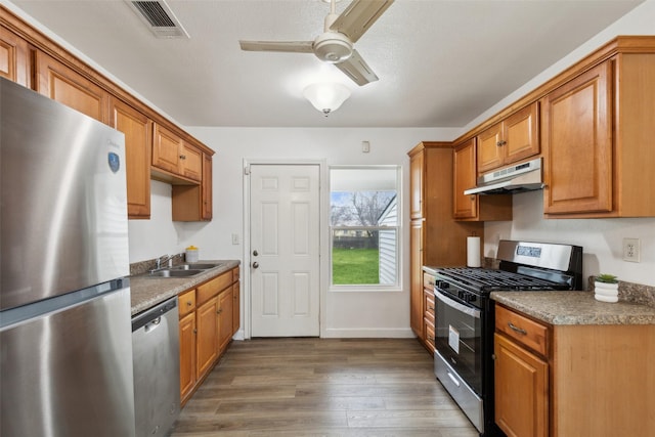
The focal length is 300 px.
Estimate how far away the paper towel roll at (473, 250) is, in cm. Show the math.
Edge pixels: (473, 236), (473, 267)
True size ≈ 31.1 cm
Size in the image = 267 − 236 = 31 px
Distance from the camera = focal length × true size / size in the image = 300 × 31.1 / 31 = 301.0 cm
